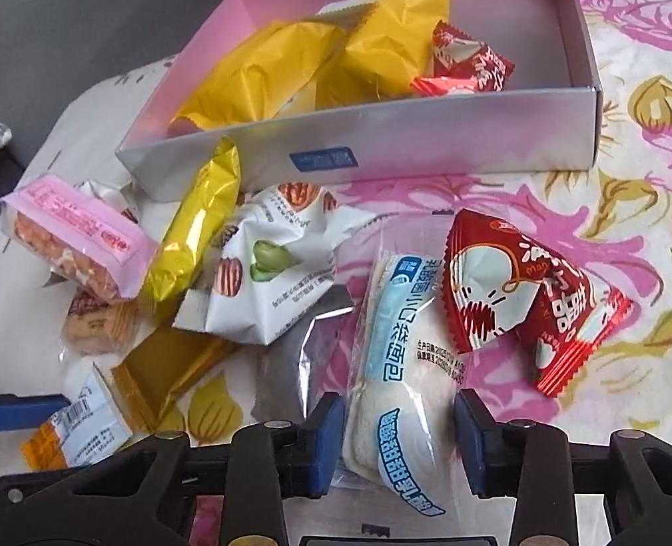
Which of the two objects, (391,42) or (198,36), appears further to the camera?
(198,36)

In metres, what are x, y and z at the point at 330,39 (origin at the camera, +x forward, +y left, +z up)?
(0.289, 0.007, 0.146)

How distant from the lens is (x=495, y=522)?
0.138 m

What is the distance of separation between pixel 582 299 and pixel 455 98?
0.302 feet

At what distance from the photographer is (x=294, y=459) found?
94mm

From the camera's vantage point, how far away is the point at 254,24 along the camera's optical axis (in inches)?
14.74

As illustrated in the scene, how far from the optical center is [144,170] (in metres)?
0.266

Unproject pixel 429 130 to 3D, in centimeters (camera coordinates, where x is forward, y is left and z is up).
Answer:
(20.0, -3.8, 6.0)

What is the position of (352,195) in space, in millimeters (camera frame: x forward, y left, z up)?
(235, -8, 37)

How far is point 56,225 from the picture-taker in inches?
8.38

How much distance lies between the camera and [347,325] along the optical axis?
177 mm

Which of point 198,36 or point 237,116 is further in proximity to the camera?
point 198,36

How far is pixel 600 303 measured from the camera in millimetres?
147

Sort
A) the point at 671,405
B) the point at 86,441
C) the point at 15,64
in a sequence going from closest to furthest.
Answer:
the point at 671,405
the point at 86,441
the point at 15,64

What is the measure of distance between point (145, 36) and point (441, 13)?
1.979ft

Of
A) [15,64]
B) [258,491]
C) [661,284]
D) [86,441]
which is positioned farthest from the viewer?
[15,64]

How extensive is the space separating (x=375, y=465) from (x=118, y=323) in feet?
0.534

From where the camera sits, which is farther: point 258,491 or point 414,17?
point 414,17

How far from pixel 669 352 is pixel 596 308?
3.6 cm

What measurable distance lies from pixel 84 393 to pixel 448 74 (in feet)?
0.774

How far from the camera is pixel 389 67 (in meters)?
0.204

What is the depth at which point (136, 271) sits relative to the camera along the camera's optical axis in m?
0.224

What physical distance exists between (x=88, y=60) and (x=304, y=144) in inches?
21.00
